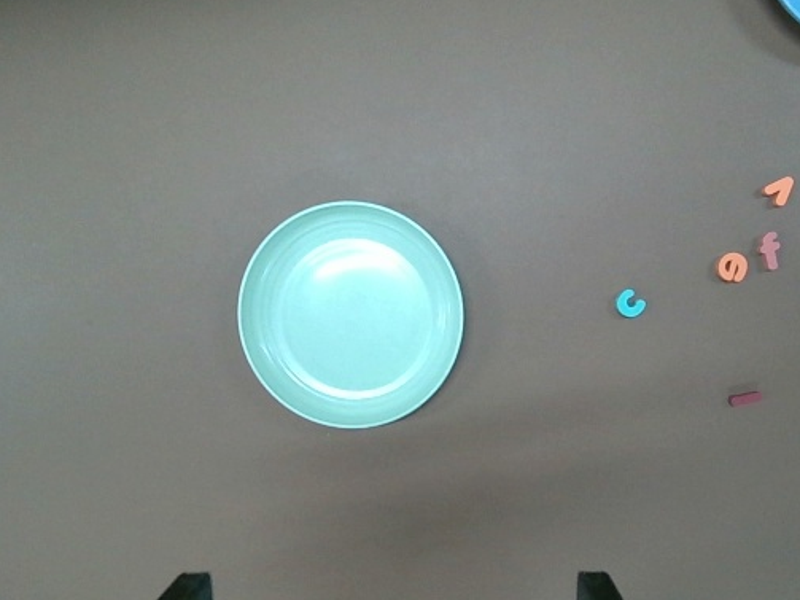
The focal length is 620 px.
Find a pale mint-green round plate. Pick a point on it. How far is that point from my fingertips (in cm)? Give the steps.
Where the fingertips would meet: pixel (397, 585), depth ≈ 16.4 cm
Pale mint-green round plate: pixel (352, 298), depth ≈ 55.3 cm
Forward = object depth - fingertip depth = 55.3 - 16.4 = 38.9 cm
Right of the fingertips ≈ -6.5 cm
Down from the fingertips ≈ -11.1 cm
Total distance = √(forward² + right² + down²) = √(38.9² + (-6.5)² + (-11.1)²) = 41.0 cm
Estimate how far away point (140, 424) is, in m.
0.576
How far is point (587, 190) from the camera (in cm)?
54.4
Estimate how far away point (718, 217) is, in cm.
54.5
